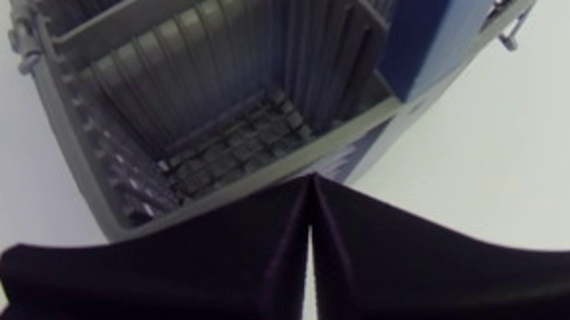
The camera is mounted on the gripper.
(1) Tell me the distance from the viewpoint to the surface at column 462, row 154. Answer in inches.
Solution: 8.3 inches.
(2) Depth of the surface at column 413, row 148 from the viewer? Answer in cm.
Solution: 21.1 centimeters.
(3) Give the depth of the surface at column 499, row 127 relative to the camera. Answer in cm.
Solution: 21.4 centimeters.
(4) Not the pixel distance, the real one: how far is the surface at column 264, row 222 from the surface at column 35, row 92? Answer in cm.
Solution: 20.9 centimeters.
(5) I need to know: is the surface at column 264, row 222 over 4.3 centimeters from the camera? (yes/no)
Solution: Yes.
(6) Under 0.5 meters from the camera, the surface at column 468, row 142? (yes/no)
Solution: Yes.
